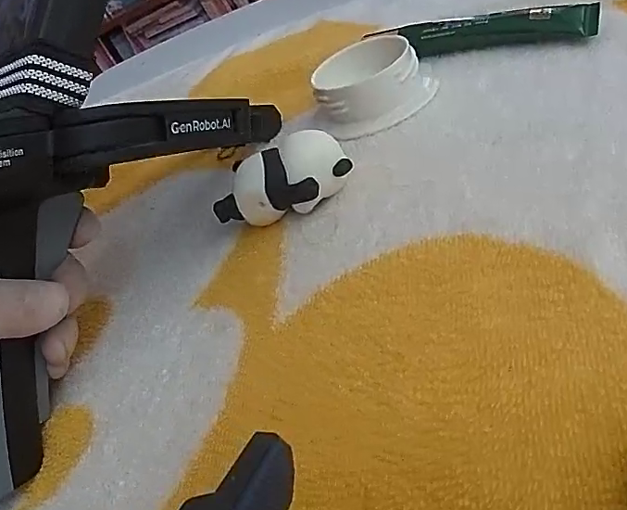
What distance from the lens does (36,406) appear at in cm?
20.0

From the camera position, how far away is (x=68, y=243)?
21.5 cm

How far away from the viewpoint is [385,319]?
17.1 cm

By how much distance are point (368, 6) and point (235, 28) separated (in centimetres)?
17.3

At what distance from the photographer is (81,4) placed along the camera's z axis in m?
0.17

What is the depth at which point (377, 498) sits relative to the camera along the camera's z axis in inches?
5.14

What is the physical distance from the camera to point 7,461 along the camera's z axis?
0.19 metres

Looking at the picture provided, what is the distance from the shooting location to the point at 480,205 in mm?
186

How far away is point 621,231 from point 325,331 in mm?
97

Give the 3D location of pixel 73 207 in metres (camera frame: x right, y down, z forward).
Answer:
(-0.098, -0.020, 0.215)

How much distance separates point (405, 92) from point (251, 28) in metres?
0.28

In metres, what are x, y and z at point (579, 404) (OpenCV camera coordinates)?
(0.062, 0.036, 0.121)

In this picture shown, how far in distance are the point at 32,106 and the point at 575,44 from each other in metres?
0.23

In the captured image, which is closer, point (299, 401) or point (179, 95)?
point (299, 401)

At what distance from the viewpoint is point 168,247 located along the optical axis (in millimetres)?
265

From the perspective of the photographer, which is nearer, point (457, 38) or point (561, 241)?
point (561, 241)

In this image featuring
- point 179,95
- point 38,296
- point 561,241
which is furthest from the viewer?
point 179,95

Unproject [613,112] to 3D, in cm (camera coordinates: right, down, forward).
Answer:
(11.0, -5.6, 18.9)

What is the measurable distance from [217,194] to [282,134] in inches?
1.82

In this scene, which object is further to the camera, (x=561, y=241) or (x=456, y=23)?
(x=456, y=23)

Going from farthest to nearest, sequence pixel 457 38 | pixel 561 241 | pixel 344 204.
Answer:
pixel 457 38, pixel 344 204, pixel 561 241

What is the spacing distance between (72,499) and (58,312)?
0.07 meters

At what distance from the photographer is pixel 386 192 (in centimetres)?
21.5
